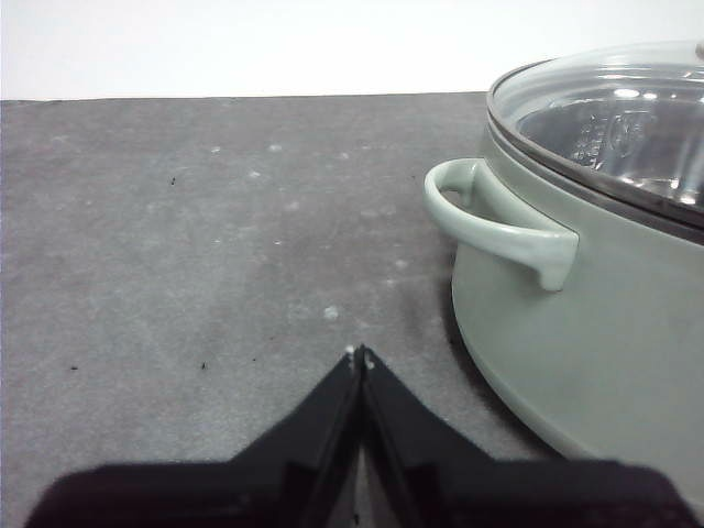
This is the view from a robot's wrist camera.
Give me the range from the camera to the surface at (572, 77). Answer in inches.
The camera is 11.6 in from the surface at (572, 77).
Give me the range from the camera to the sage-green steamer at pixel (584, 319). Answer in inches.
The camera is 7.2 in from the sage-green steamer at pixel (584, 319).
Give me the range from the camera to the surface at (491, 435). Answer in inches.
The camera is 9.8 in from the surface at (491, 435).
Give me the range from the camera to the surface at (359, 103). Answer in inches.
The camera is 27.4 in from the surface at (359, 103).
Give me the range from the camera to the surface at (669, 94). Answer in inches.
The camera is 12.1 in from the surface at (669, 94).
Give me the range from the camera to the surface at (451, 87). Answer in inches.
The camera is 29.8 in from the surface at (451, 87).
